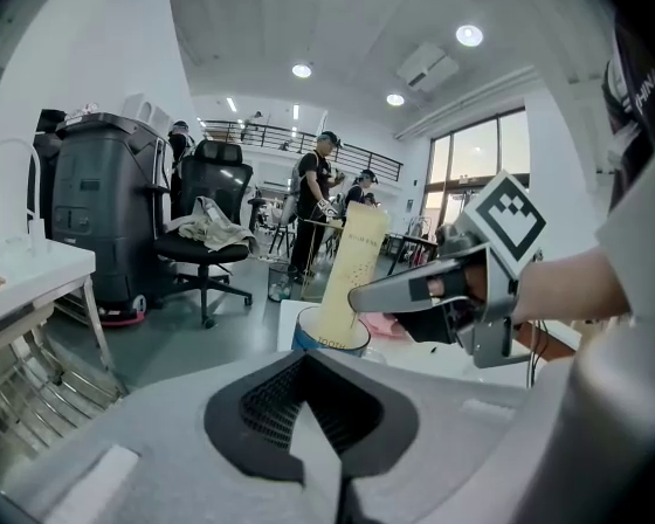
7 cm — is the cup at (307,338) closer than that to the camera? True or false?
False
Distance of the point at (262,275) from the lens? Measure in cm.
Somewhere near 180.8 cm.
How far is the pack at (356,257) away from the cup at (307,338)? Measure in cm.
About 9.4 cm.
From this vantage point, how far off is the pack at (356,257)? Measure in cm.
Somewhere near 18.5 cm.
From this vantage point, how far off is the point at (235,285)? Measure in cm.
That's 139.8 cm.
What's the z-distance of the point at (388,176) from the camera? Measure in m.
Roughly 5.909 m from the viewpoint.
